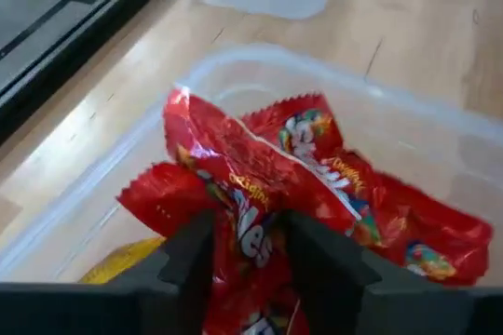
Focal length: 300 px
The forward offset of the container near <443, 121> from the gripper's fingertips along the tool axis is 8.3 cm.
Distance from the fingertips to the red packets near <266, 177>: 2.1 cm.
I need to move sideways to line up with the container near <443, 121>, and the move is 12.3 cm to the right.
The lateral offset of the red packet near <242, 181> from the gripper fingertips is 0.4 cm to the left.
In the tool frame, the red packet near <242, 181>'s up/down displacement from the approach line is 1.9 cm up.
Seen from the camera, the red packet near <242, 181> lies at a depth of 9.5 cm.
